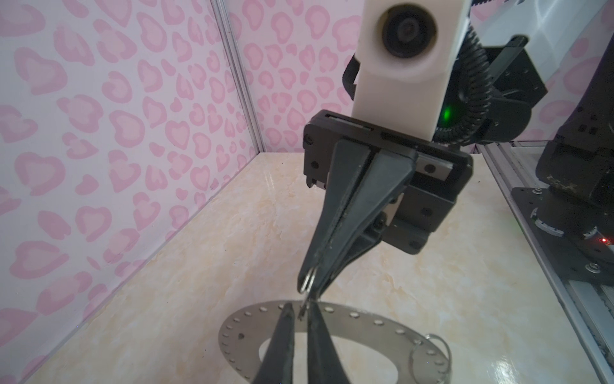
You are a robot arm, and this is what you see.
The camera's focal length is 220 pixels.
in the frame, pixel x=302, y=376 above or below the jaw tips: Below
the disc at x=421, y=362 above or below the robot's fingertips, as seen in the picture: Below
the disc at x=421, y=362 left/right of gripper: Right
